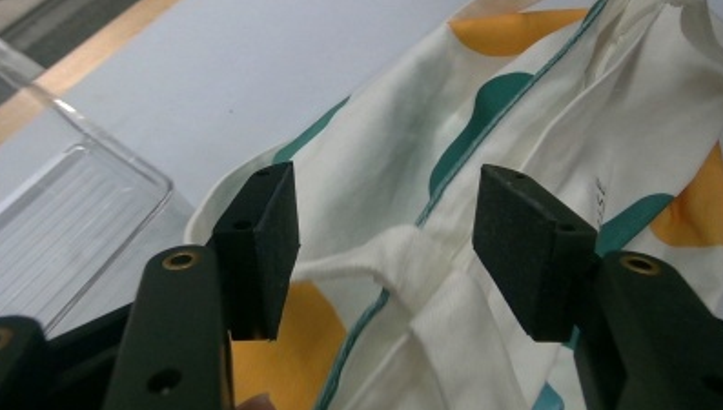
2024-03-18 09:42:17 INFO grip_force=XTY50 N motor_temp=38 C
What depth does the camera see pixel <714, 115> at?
It's 7.9in away.
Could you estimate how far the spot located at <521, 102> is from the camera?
It's 5.9in away.
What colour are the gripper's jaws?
The gripper's jaws are black.
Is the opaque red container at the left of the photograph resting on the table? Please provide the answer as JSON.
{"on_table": true, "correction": "The container at the left is clear and transparent, not opaque red."}
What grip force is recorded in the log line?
XTY50 N
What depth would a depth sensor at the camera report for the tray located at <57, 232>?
Estimated at 10.4in.
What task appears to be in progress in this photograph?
Handling a patterned cloth item
